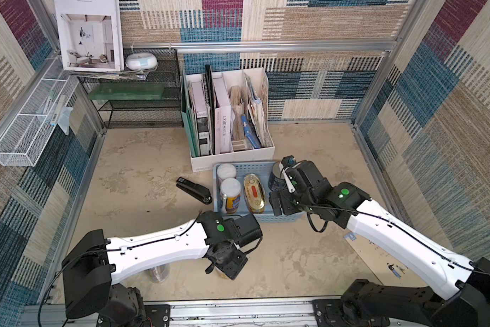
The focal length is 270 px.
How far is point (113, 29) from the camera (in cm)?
79.7
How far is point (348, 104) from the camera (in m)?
1.205
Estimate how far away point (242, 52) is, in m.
1.010
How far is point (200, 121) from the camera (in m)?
0.950
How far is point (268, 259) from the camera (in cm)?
85.4
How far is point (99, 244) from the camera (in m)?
0.439
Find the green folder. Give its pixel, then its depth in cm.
(190, 119), 86.7 cm
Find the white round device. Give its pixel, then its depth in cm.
(135, 61), 89.7 cm
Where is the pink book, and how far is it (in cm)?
(222, 97), 96.4 cm
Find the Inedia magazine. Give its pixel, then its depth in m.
(90, 15), 0.783 m
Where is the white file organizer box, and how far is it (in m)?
(231, 113), 0.958 m
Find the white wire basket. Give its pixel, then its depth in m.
(19, 145), 0.711 m
